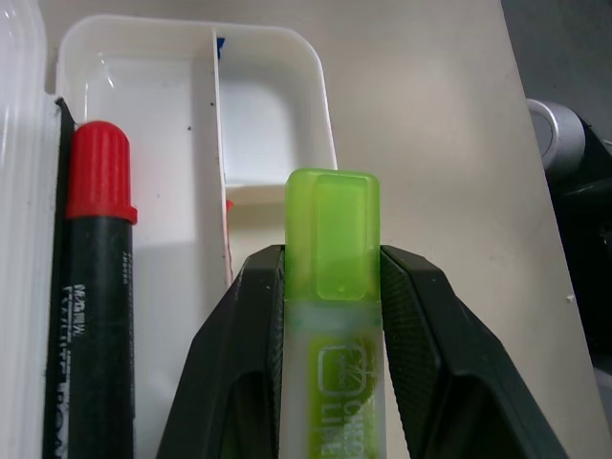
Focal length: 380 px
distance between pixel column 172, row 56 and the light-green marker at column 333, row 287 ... 0.12 metres.
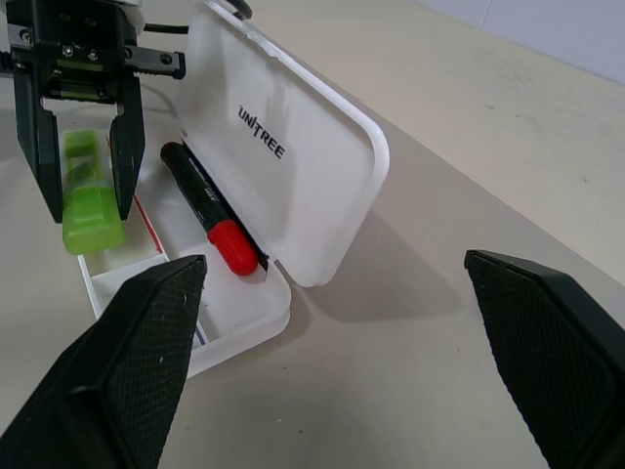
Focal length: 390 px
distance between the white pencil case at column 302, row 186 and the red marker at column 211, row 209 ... 0.06 metres.
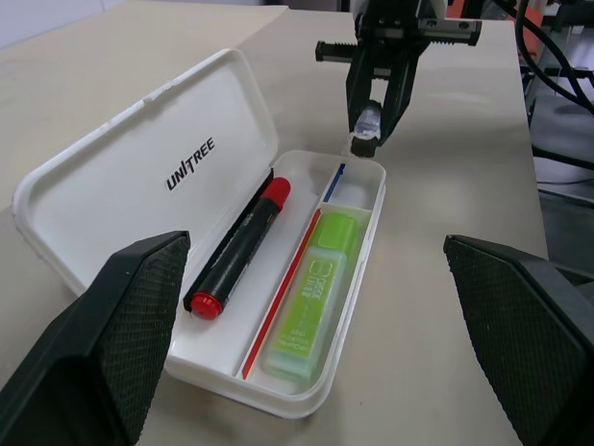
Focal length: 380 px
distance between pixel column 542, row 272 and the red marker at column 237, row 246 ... 0.17 metres.
